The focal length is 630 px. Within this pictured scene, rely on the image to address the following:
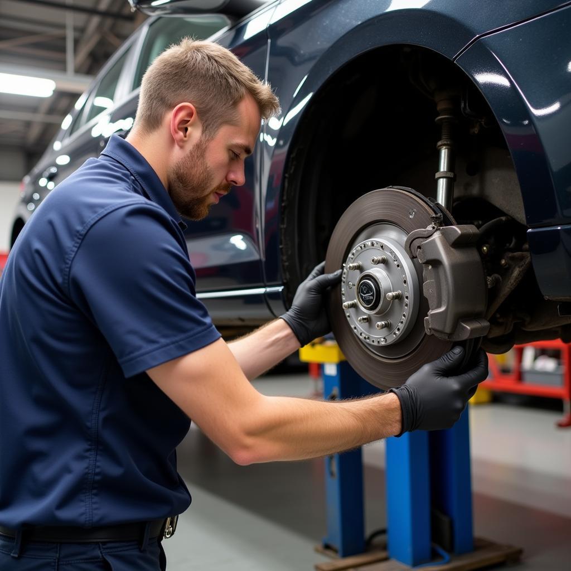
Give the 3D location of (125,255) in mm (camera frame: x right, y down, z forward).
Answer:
(-197, -37, 772)

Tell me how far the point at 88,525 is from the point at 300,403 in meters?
0.33

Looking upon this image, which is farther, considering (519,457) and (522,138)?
(519,457)

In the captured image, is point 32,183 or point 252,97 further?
point 32,183

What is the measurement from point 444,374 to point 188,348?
478mm

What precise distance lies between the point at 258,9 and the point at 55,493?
4.06 feet

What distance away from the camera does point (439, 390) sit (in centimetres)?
102

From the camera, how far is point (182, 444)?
4.16 meters

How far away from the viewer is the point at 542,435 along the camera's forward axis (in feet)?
13.1

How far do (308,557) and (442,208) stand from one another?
1.64m

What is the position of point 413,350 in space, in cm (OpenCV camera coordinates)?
(23, 12, 113)

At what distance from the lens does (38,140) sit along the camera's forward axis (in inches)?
430

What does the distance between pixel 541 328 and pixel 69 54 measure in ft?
19.6

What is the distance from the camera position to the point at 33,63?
24.4 feet

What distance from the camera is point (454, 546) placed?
2270 mm

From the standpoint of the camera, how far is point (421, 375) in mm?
1039

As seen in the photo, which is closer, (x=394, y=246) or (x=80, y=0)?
(x=394, y=246)

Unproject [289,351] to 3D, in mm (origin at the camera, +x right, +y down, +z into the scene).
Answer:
(8, 146, 1399)

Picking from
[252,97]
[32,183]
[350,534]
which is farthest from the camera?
[32,183]

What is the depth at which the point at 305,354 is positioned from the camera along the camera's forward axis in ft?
8.07

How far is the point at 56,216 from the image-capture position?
2.77 ft

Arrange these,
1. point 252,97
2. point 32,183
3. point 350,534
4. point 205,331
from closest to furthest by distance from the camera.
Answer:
point 205,331 → point 252,97 → point 350,534 → point 32,183

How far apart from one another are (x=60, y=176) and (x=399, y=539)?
209 cm
